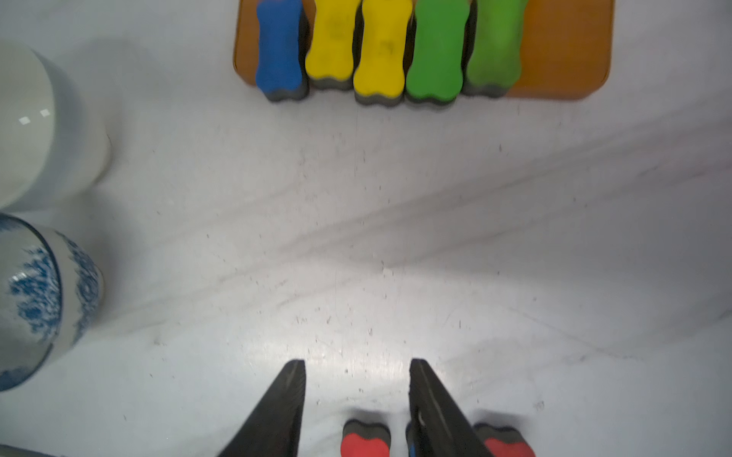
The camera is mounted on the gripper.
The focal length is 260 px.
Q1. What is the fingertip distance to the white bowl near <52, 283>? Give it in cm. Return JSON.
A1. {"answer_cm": 22.5}

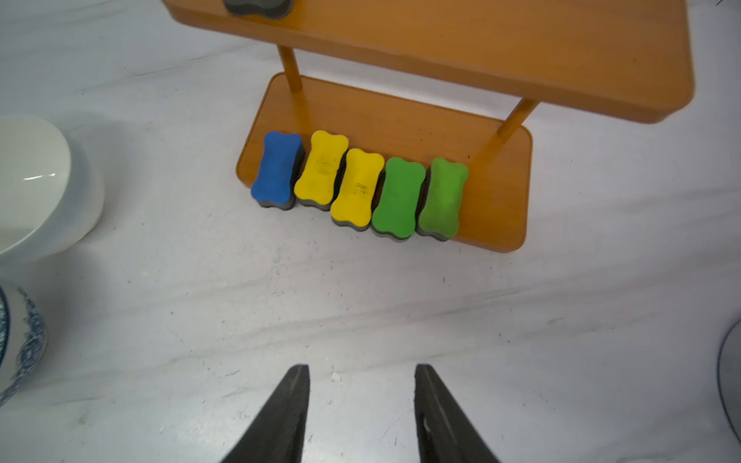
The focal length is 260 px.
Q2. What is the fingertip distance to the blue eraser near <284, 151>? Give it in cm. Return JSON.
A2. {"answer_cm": 21.3}

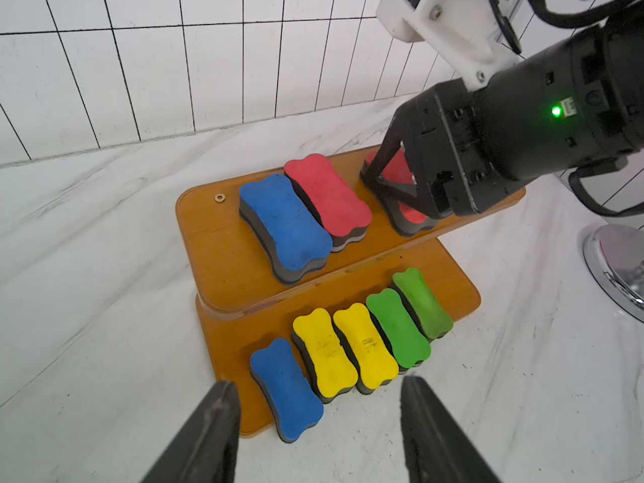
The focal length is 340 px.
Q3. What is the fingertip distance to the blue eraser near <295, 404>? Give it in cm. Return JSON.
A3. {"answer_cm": 19.9}

